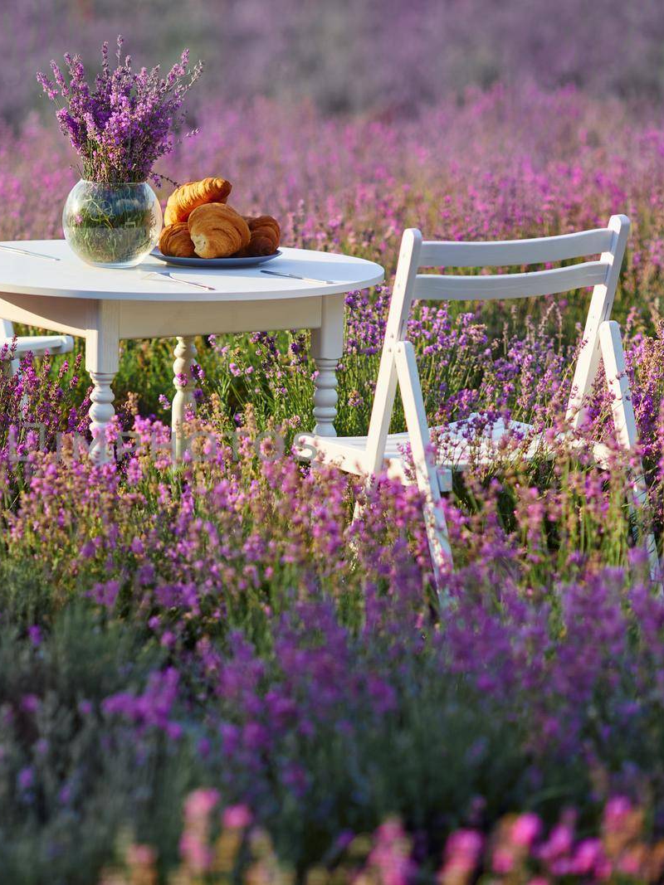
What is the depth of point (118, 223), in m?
7.352
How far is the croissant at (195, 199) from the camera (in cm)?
764.6
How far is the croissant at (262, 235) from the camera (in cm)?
757.0
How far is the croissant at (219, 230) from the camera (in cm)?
740.2
